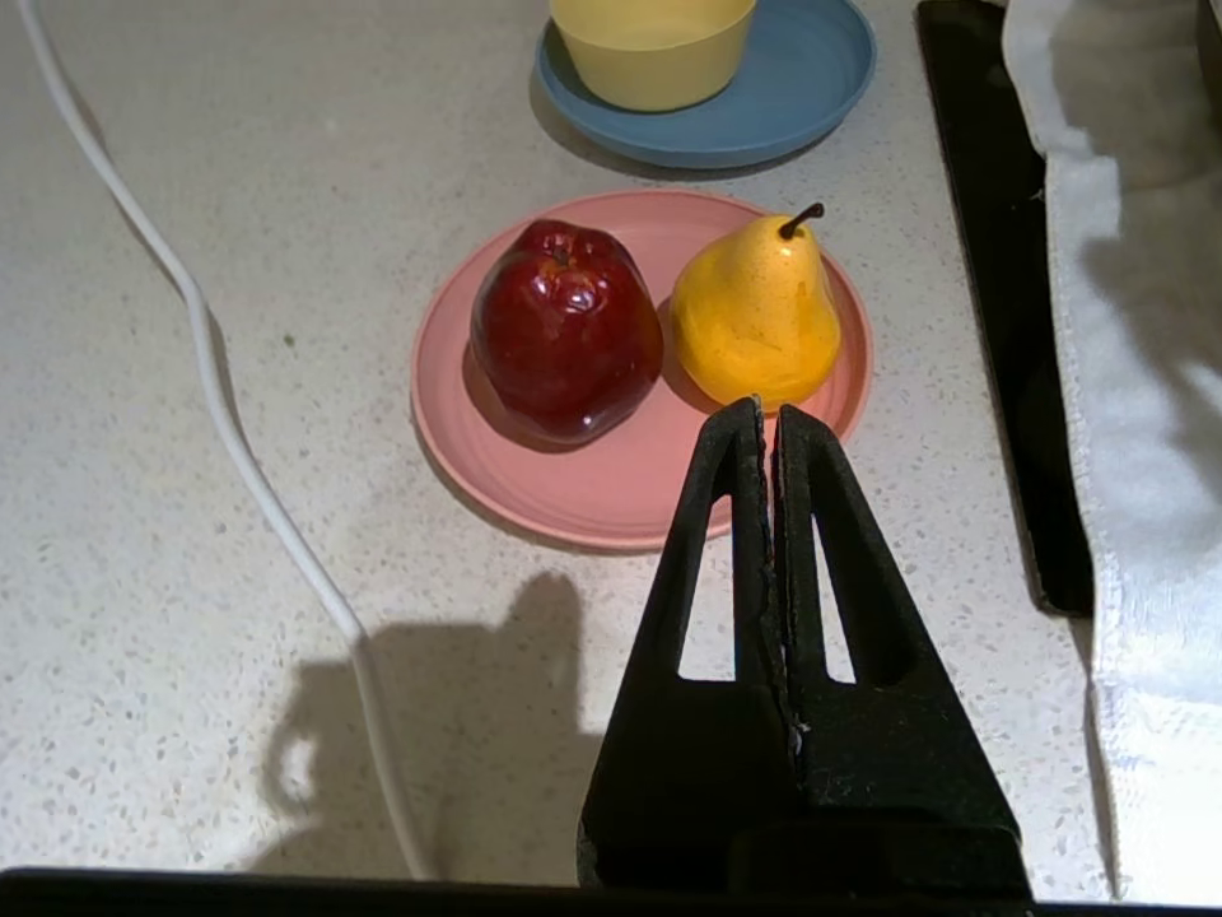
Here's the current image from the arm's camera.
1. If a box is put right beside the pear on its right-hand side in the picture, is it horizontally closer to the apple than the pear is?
no
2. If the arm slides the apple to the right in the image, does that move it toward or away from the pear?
toward
